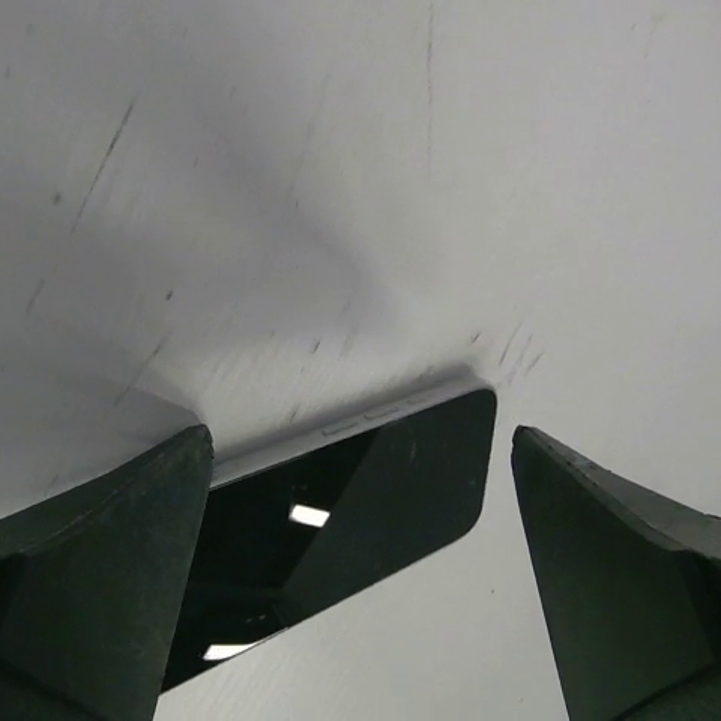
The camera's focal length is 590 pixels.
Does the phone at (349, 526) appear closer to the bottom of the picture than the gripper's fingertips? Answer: Yes
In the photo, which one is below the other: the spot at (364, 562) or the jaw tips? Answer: The spot at (364, 562)
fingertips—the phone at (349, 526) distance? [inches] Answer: Approx. 2.1 inches
